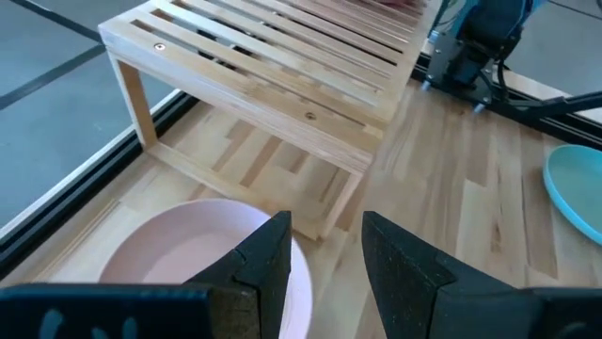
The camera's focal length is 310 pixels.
Q1. Of the spot at pixel (166,256) and the spot at pixel (93,43), which sits deeper in the scene?
A1. The spot at pixel (93,43)

Q2. Tell me the distance from the camera to the spot at pixel (155,75).
A2. 26.3 cm

Q3. Let me know the depth of the spot at pixel (192,213).
A3. 33.5 cm

Q4. Please report the distance between the lens and the spot at pixel (109,220).
A4. 32.8 cm

Q5. The spot at pixel (54,79) closer than 100 cm to the lens?
A5. No

Q6. What's the straight distance from the spot at pixel (155,75) over to the spot at pixel (166,256)?
A6. 18.1 cm

Q7. Where along the depth axis is the spot at pixel (323,253), counting from the camera?
A7. 35.0 cm

Q8. Measure the straight-line distance from the spot at pixel (109,220) to the spot at pixel (192,213).
A8. 8.9 cm

